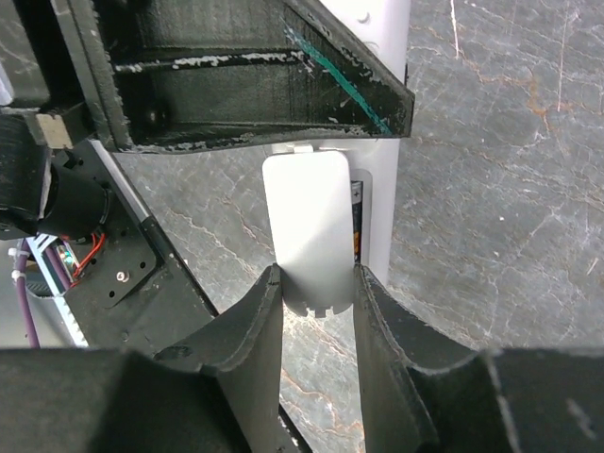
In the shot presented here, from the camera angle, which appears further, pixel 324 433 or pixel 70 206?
pixel 70 206

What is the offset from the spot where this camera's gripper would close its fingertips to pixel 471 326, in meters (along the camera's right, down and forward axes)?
(0.113, 0.053, 0.132)

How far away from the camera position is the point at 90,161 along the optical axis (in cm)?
42.1

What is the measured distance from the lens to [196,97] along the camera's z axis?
11.9 cm

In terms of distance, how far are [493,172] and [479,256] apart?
2.55 inches

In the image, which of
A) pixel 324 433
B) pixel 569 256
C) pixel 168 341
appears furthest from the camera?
pixel 168 341

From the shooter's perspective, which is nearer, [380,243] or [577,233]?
[380,243]

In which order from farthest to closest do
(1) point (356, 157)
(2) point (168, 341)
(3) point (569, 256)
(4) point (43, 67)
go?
1. (2) point (168, 341)
2. (3) point (569, 256)
3. (1) point (356, 157)
4. (4) point (43, 67)

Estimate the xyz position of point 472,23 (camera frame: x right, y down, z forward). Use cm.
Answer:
(14.2, -16.9, 32.9)

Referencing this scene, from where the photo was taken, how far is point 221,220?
36.8 cm

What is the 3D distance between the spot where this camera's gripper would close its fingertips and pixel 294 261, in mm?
13

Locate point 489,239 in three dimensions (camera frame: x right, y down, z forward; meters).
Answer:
(0.137, 0.009, 0.290)

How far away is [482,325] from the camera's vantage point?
27.9 centimetres

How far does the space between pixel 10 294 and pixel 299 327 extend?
12.39 inches

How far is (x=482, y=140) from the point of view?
30.6 centimetres

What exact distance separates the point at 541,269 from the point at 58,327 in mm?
424

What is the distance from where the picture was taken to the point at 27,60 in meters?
0.099

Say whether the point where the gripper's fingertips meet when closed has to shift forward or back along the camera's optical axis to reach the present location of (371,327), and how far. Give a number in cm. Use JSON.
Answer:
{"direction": "back", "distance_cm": 6.1}

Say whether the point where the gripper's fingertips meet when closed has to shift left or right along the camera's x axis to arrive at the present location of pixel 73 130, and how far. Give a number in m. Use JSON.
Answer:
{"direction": "left", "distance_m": 0.064}

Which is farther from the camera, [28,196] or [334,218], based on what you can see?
[28,196]

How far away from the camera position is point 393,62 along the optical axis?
0.117 meters

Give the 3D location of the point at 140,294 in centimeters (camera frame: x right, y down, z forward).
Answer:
(-14.5, 6.2, 37.5)

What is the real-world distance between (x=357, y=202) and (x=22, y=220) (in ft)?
0.921

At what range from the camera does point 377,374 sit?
7.6 centimetres

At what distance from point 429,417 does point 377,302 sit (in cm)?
5.3

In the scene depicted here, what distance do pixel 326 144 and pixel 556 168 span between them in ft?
0.771

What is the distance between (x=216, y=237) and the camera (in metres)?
0.365
